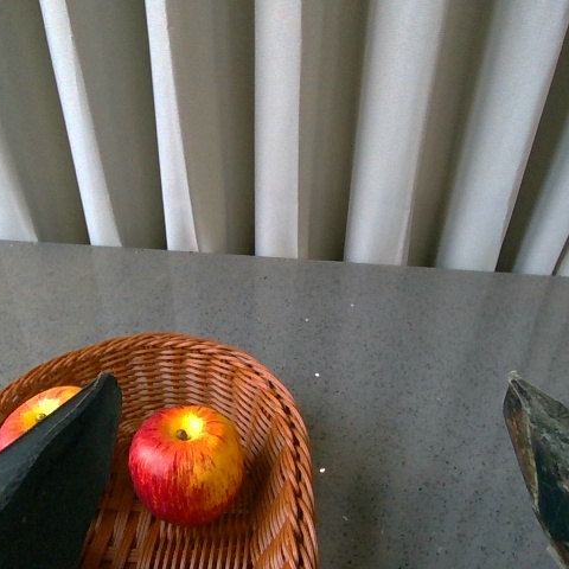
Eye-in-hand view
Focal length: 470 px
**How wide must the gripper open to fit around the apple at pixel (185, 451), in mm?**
about 71 millimeters

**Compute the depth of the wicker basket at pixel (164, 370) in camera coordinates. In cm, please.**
about 40.5 centimeters

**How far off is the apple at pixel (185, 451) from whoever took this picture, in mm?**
about 286 millimeters

